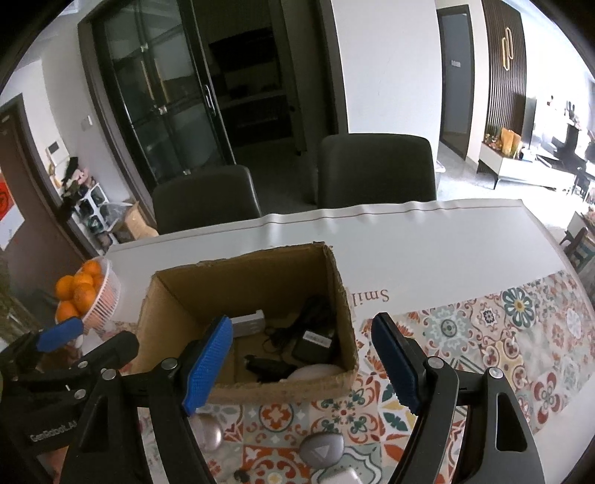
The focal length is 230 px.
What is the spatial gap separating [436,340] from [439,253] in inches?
7.37

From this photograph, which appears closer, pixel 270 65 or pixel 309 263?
pixel 309 263

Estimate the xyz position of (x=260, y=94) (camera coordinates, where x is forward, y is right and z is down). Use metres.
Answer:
(2.408, -0.522, -2.096)

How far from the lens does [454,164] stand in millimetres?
2111

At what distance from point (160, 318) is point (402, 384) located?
29.1cm

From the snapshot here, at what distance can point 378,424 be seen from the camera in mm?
227

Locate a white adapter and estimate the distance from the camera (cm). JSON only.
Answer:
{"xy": [247, 323], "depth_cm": 31.2}

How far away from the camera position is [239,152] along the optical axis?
2929mm

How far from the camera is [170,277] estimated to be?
269 millimetres

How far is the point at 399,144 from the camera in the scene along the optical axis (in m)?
0.595

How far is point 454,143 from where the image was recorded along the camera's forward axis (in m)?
2.470

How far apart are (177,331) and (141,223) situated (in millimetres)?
1667

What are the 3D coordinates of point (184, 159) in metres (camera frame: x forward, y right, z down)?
(1.337, -0.807, -0.669)

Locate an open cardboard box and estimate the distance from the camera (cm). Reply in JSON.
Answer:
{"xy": [342, 298], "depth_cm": 20.3}

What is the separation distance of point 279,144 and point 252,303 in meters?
3.023

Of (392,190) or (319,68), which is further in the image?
(319,68)

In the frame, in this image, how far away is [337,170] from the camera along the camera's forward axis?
0.659 metres

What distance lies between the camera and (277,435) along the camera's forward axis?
237 mm

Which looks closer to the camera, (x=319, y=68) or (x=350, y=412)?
(x=350, y=412)
